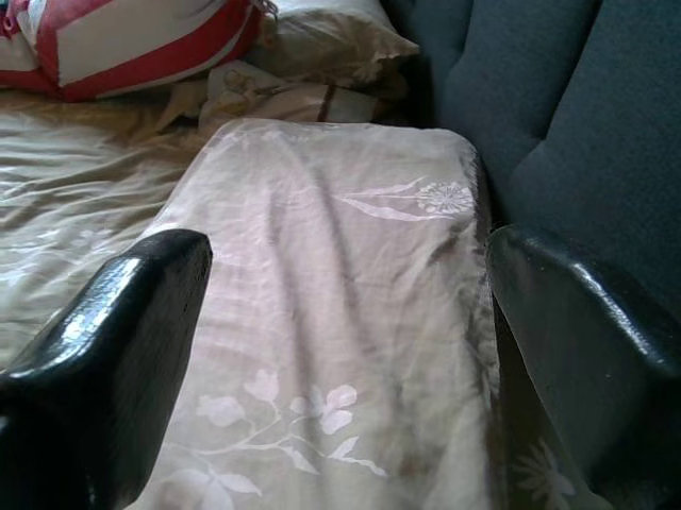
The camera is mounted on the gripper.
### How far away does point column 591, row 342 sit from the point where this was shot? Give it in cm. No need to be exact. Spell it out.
seven centimetres

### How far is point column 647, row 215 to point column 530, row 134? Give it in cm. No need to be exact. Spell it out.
nineteen centimetres

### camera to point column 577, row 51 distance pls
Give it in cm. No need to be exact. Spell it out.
thirty-nine centimetres

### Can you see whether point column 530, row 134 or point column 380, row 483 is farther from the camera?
point column 530, row 134

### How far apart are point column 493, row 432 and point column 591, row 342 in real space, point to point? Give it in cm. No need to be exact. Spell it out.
twenty-three centimetres

